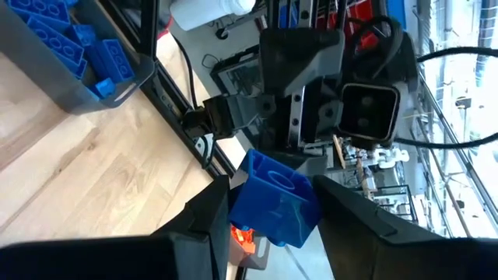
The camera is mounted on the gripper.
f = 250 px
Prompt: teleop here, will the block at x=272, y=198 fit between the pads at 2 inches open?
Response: yes

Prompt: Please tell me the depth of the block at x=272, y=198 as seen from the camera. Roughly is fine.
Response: about 9 centimetres

